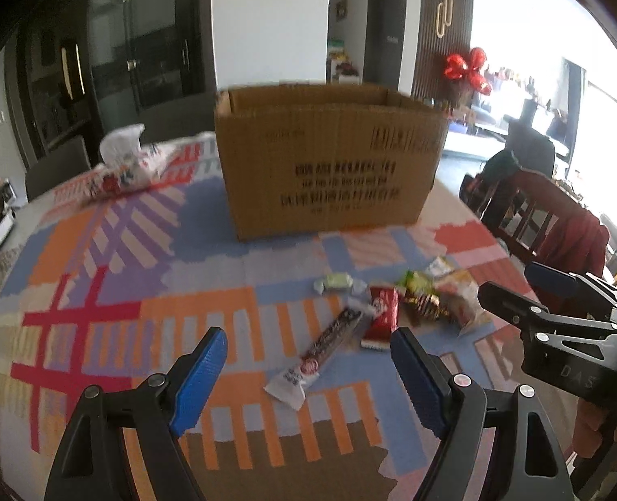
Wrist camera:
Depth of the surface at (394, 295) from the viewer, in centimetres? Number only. 21.0
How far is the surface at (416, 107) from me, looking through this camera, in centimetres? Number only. 25.6
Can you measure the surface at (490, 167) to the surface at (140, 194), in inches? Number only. 29.4
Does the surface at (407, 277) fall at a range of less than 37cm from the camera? Yes.
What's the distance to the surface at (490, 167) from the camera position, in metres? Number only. 0.461
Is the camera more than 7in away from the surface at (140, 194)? Yes.
